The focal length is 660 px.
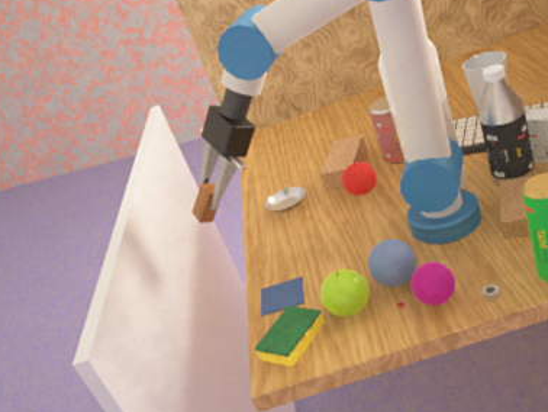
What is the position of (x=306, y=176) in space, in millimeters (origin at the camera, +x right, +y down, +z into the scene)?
(66, -59, 1332)

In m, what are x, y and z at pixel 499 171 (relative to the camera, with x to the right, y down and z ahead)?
(0.352, -0.053, 1.031)

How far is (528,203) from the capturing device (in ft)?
2.528

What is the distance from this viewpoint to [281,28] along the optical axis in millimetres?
922

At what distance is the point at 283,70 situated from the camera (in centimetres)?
158.8

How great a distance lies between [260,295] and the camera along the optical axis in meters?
1.026

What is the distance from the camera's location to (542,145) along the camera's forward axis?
1.046m

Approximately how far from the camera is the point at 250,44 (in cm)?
95.3

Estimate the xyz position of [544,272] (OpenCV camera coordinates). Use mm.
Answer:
(335, 82, 809)

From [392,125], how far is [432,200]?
28.8cm

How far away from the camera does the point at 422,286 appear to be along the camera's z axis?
0.832m

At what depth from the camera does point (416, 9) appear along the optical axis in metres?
0.836

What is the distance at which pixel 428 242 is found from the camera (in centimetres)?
97.6
